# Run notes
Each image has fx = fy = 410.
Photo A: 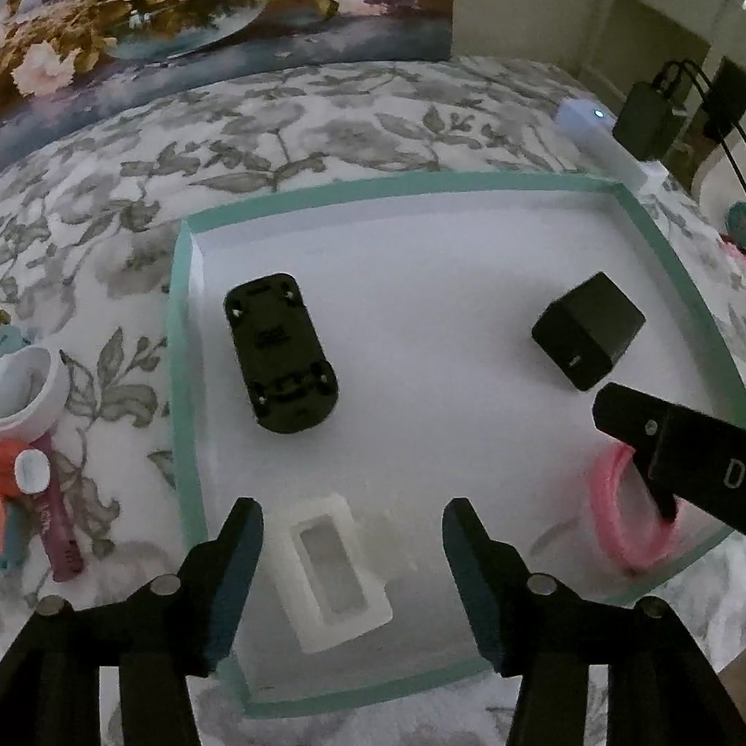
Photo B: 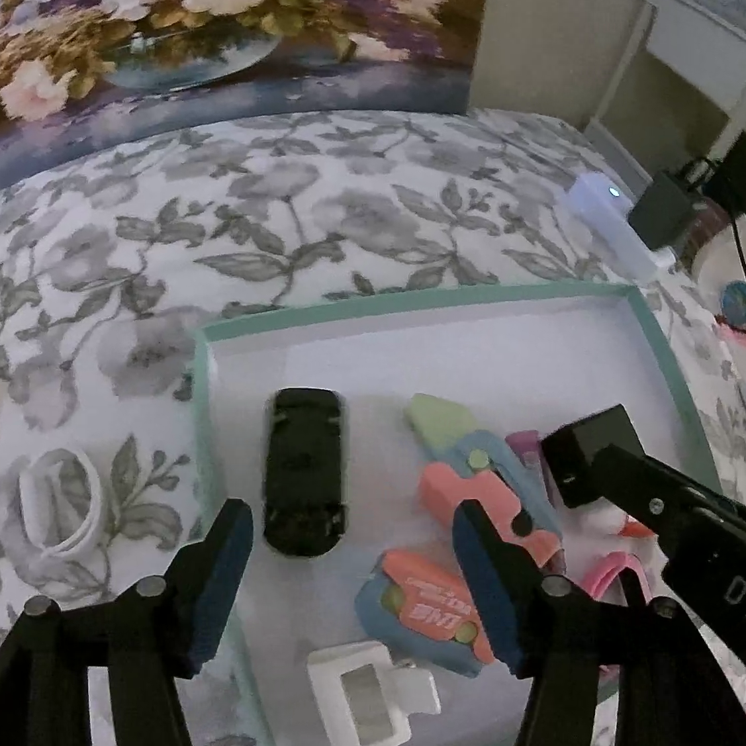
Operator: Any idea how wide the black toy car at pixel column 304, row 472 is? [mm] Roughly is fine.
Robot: 34 mm
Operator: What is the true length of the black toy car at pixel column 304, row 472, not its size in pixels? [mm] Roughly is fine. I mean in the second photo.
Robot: 75 mm
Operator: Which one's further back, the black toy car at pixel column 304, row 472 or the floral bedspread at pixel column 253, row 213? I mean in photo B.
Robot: the floral bedspread
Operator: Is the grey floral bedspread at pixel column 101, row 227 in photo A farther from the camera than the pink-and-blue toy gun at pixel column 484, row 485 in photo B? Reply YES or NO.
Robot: YES
